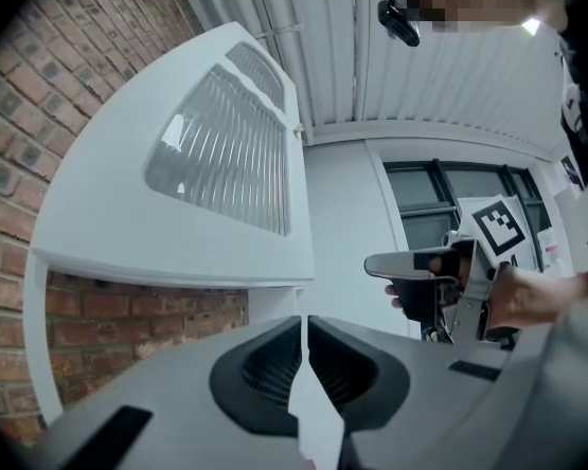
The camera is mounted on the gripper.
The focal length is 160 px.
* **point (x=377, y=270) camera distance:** 171 mm
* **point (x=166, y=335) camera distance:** 342 mm
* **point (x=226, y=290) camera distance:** 662 mm
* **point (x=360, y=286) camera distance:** 1102 mm
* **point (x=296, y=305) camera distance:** 637 mm
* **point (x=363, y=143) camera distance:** 1519 mm
